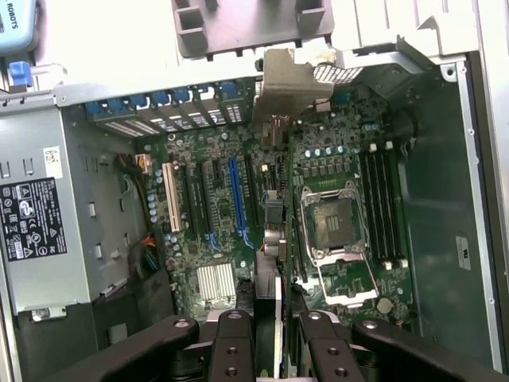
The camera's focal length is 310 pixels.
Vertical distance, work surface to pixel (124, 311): 13.2 cm.
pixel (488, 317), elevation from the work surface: 15.4 cm.
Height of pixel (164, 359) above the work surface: 32.0 cm.
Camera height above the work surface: 41.0 cm.
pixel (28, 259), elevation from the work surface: 15.6 cm.
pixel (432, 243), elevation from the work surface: 6.7 cm.
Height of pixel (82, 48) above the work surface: 0.0 cm.
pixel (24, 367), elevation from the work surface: 15.4 cm.
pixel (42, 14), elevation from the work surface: 0.0 cm.
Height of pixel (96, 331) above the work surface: 15.3 cm.
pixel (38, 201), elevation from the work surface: 15.7 cm.
